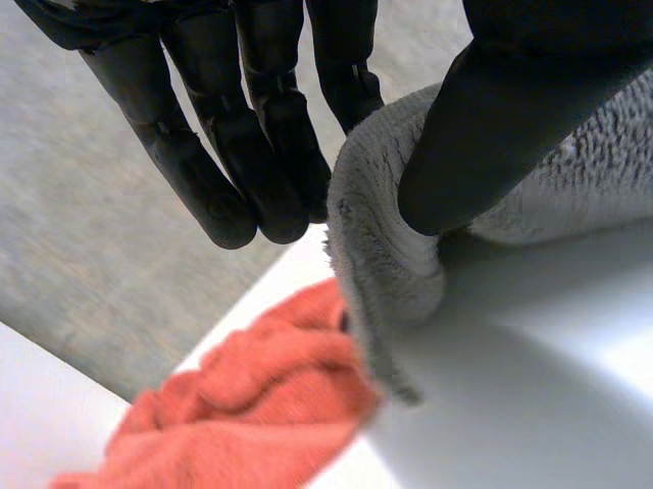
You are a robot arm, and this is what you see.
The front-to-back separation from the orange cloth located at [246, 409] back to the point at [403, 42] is twenty-nine centimetres.
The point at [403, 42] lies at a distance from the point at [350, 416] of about fifty-four centimetres.
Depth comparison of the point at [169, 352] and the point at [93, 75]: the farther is the point at [169, 352].
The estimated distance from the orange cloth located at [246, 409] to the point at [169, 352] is thirty-three centimetres.
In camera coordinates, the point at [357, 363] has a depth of twenty-three centimetres.
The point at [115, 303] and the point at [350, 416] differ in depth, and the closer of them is the point at [350, 416].
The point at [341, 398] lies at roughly twenty-three centimetres from the camera.
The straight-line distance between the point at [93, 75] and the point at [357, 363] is forty-seven centimetres.
